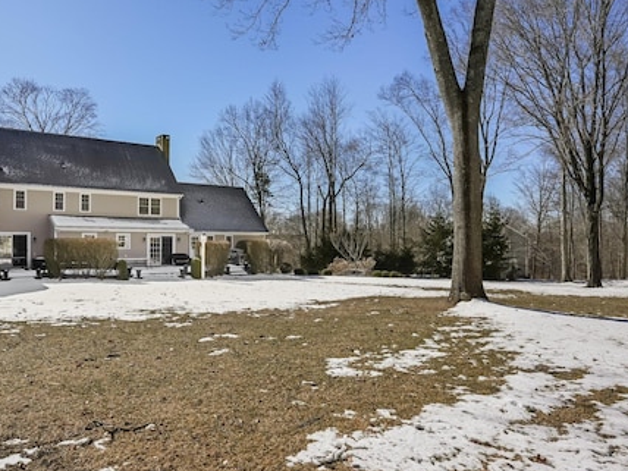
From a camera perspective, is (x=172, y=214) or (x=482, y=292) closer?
(x=482, y=292)

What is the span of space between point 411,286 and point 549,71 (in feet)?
31.6

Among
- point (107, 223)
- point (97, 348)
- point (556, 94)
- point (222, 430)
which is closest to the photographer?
point (222, 430)

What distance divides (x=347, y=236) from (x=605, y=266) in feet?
89.2

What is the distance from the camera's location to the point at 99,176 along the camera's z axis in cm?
2857

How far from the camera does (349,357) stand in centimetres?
531

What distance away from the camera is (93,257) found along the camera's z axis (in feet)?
60.3

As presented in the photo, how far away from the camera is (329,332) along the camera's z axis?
6.89 m

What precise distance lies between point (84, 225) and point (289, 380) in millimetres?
24775

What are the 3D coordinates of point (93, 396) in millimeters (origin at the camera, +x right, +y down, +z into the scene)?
(-1969, 1439, 3758)

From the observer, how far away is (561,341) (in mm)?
6040

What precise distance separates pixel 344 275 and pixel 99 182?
1723 cm

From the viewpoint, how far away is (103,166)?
96.5 feet

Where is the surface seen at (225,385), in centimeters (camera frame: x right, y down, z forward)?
(-86, 144, 419)

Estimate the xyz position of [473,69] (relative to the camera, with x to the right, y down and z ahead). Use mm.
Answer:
(3158, -3330, 9387)

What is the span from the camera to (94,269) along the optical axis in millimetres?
18480

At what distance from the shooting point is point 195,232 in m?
31.5

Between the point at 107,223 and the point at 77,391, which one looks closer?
the point at 77,391

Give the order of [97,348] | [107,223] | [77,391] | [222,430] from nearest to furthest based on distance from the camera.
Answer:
[222,430] → [77,391] → [97,348] → [107,223]

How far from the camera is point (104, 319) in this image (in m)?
8.03

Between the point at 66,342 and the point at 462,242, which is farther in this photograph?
the point at 462,242

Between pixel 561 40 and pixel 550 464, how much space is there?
60.4 feet

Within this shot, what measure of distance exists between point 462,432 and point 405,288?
12.0m
